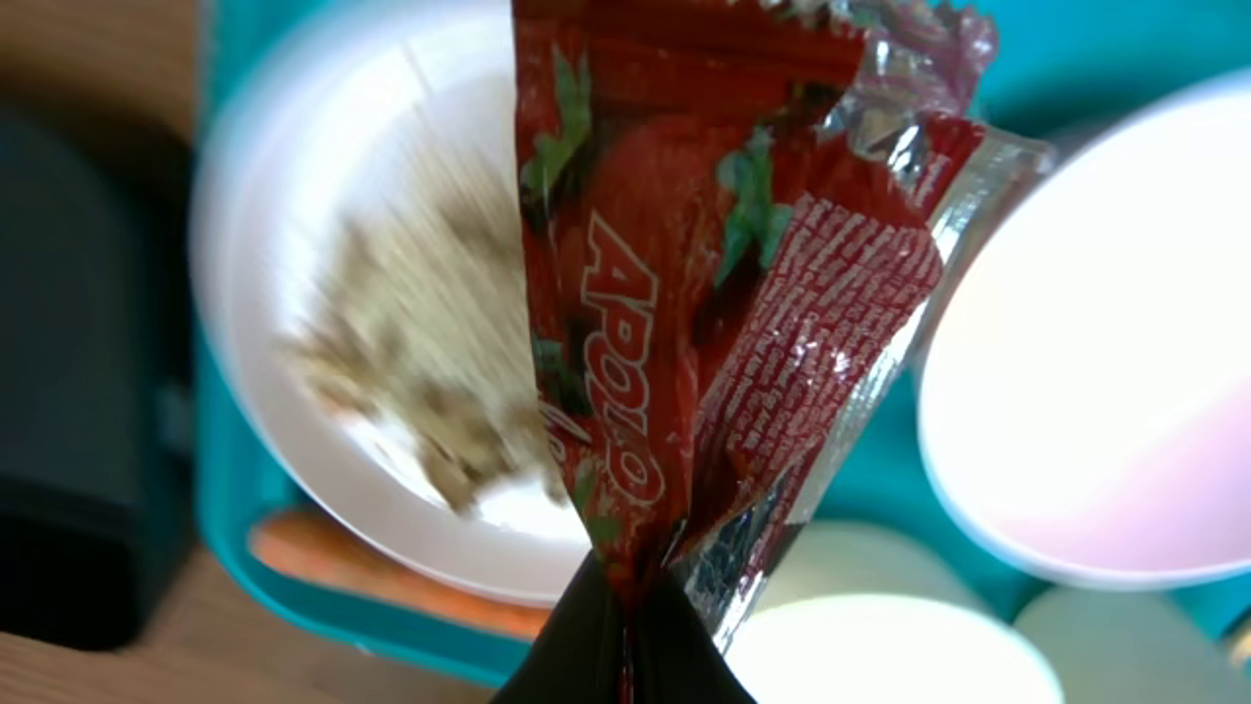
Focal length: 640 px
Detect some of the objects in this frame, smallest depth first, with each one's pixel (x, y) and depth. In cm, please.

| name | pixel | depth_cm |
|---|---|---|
| blue tray | [1062, 63] | 15.6 |
| white plate | [323, 128] | 17.0 |
| white cup | [853, 613] | 17.7 |
| white plate | [1085, 403] | 18.9 |
| white cup | [1103, 648] | 20.0 |

